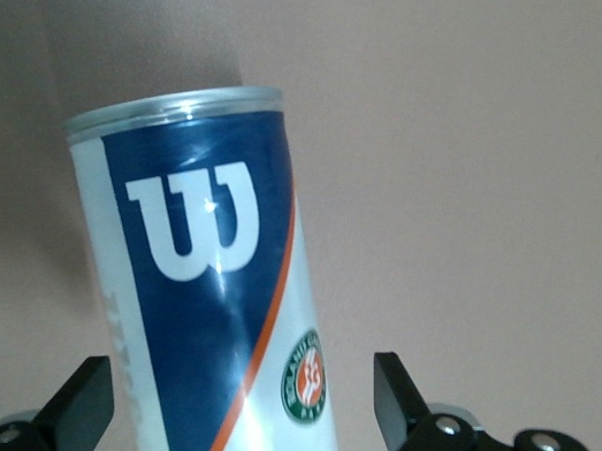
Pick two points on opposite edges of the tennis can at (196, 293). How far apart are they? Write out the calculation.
True size ≈ 6.1 cm
Endpoints: (106, 309), (307, 275)
Apparent size = √((307 − 106)² + (309 − 275)²) = 204 px
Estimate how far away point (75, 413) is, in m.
0.12
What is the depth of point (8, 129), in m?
0.18
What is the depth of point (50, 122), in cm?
18.0
